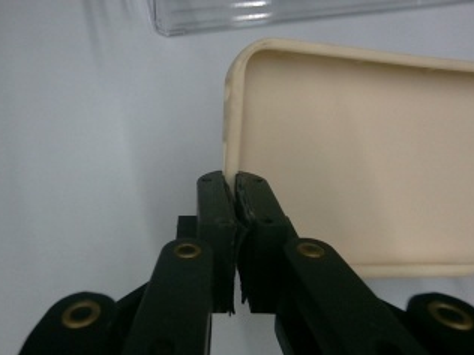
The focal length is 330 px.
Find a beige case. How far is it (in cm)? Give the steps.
Location: (377, 132)
Opposite edges: (371, 51), (371, 276)
Size in the image = 276 - 51 = 225 px
Physical size ~ 6.7 cm
Distance = focal length * physical size / size in the image = 330 * 6.7 / 225 = 9.8 cm
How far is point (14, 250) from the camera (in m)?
0.146
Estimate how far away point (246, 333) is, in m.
0.144
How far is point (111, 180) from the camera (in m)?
0.161
